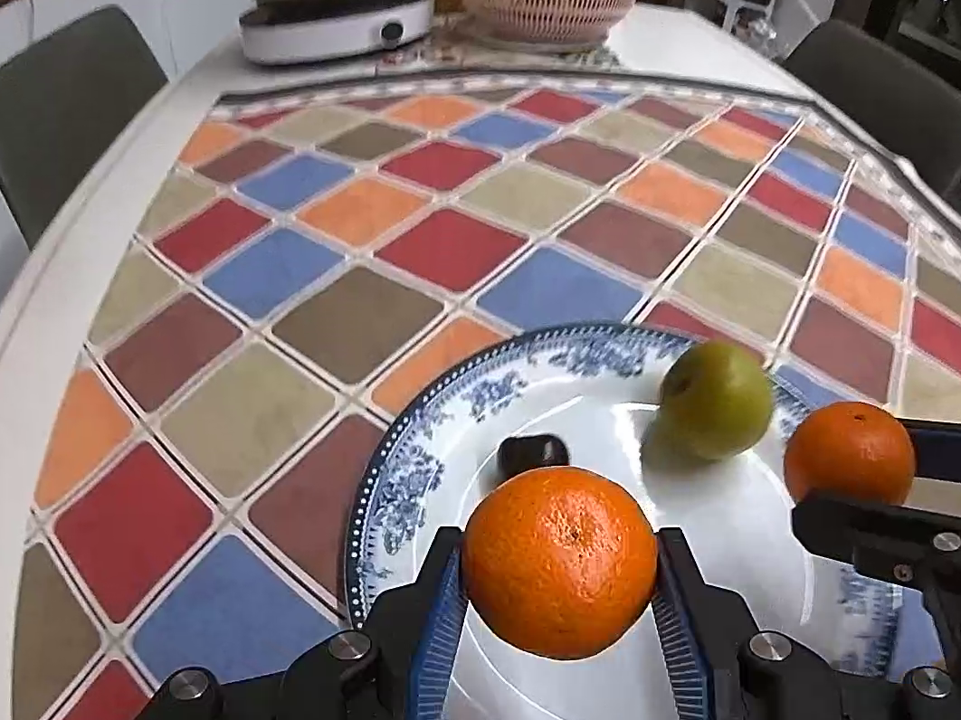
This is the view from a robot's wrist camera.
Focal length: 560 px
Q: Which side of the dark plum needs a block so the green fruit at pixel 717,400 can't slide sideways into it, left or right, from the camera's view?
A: Right
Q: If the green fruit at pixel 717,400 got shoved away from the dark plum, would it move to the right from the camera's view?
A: Yes
